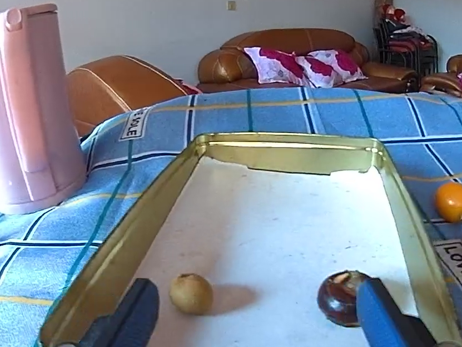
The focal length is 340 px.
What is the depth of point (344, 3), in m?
3.461
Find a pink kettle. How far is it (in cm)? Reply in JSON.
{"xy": [19, 116], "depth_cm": 24.7}
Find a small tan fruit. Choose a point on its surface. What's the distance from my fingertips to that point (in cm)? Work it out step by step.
Where the fingertips would meet: pixel (256, 284), depth ~ 13.1 cm
Small tan fruit: pixel (190, 294), depth ~ 19.0 cm
Ahead = object depth - fingertip depth = 19.0 - 13.1 = 5.9 cm
Right of the fingertips ~ -3.8 cm
Down from the fingertips ~ 2.3 cm
Straight-line distance = sqrt(ahead**2 + right**2 + down**2) = sqrt(5.9**2 + (-3.8)**2 + 2.3**2) = 7.4 cm
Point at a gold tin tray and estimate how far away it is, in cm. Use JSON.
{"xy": [111, 238], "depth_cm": 19.8}
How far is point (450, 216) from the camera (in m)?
0.271
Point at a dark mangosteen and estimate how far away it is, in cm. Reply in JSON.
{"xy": [342, 299], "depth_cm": 17.8}
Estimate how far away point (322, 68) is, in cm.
259.9
